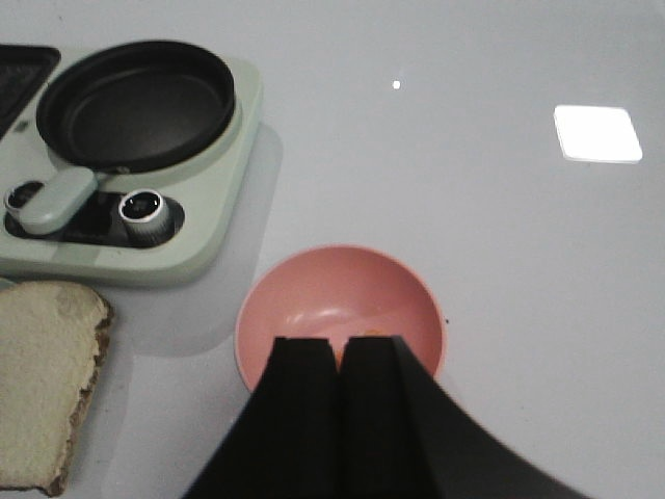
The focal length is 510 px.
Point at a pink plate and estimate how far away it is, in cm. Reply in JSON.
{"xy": [336, 293], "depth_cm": 38.7}
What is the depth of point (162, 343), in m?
0.392
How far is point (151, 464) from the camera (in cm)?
34.0
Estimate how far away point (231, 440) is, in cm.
8.3
